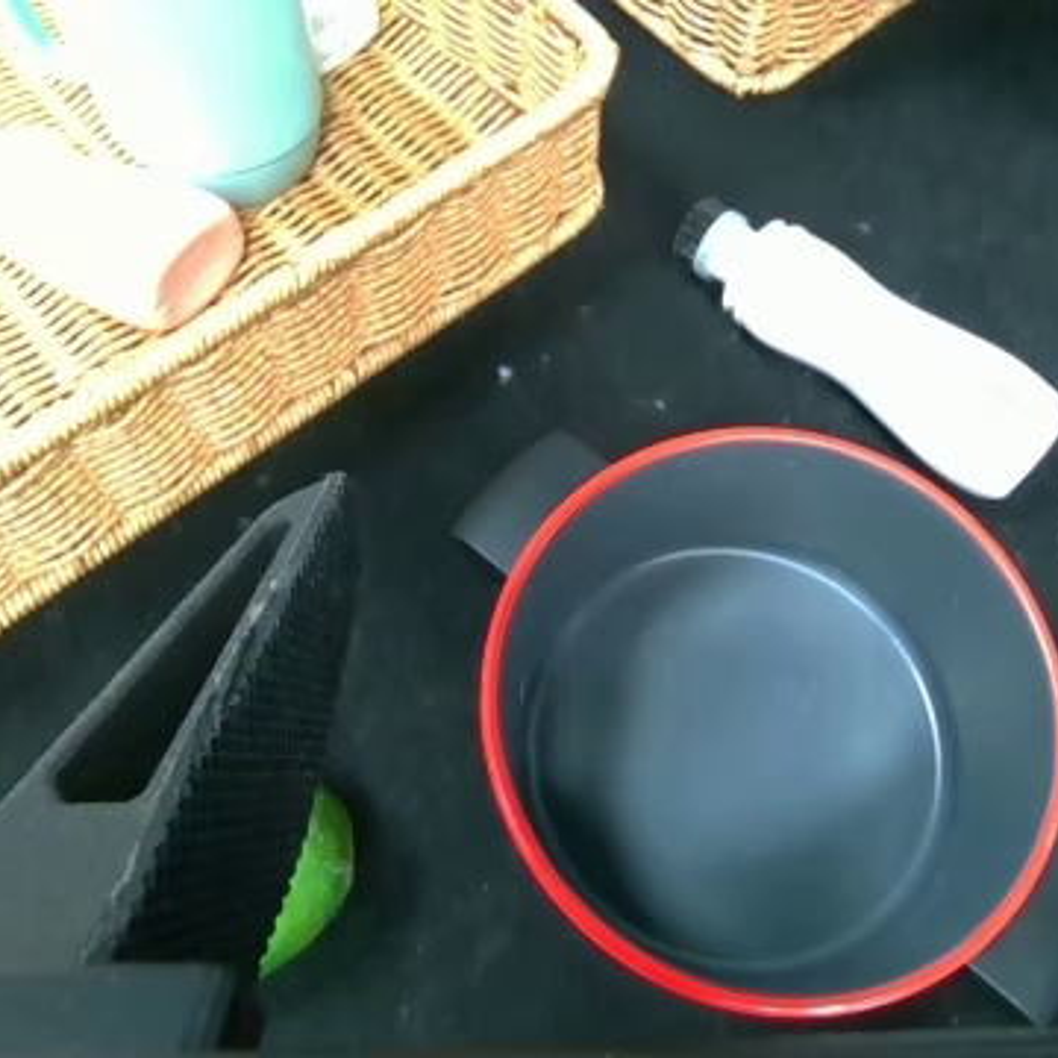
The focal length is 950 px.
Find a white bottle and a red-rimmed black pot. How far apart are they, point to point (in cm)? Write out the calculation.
White bottle: at (950, 392), depth: about 31.5 cm
Red-rimmed black pot: at (780, 700), depth: about 30.1 cm
Offset across the image: about 11.6 cm
Depth offset = 31.5 - 30.1 = 1.4 cm
Straight-line distance = sqrt(offset across the image^2 + depth offset^2) = sqrt(11.6^2 + 1.4^2) = 11.7 cm
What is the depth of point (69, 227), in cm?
30.7
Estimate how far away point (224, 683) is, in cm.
8.6
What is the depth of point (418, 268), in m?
0.32
